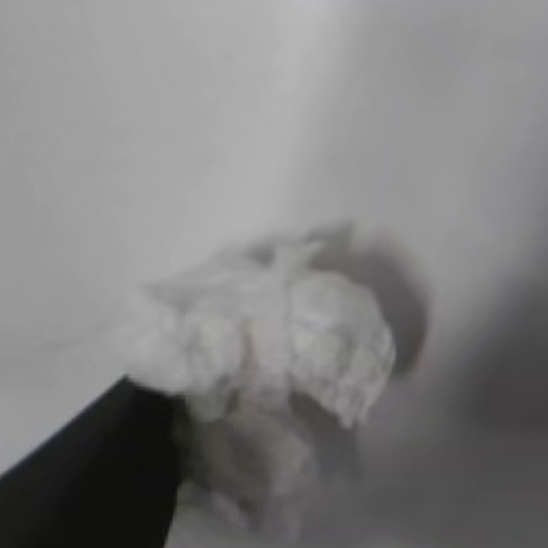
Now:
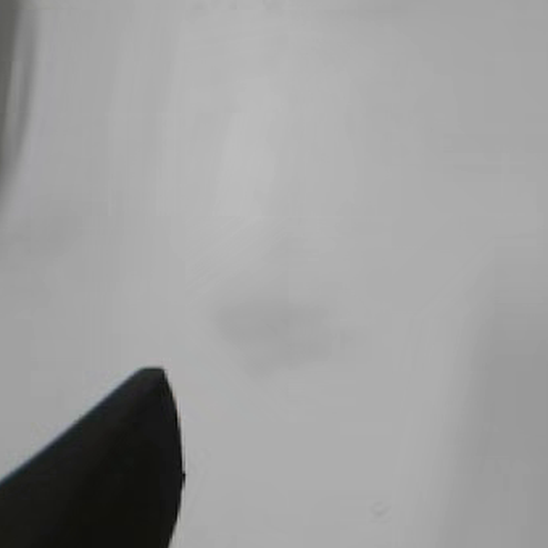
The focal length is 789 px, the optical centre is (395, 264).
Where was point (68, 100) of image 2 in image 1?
out of view
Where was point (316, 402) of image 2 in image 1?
out of view
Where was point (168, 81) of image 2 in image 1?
out of view
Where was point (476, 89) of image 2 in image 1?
out of view
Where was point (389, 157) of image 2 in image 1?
out of view
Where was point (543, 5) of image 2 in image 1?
out of view
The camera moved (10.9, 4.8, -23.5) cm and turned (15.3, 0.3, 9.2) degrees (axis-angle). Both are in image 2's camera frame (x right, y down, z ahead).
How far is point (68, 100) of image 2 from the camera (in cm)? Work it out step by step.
Same point in image 1: out of view, so can't triangulate
Estimated depth: about 36.0 cm
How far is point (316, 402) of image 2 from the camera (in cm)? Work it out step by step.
Same point in image 1: out of view, so can't triangulate
Estimated depth: about 36.3 cm
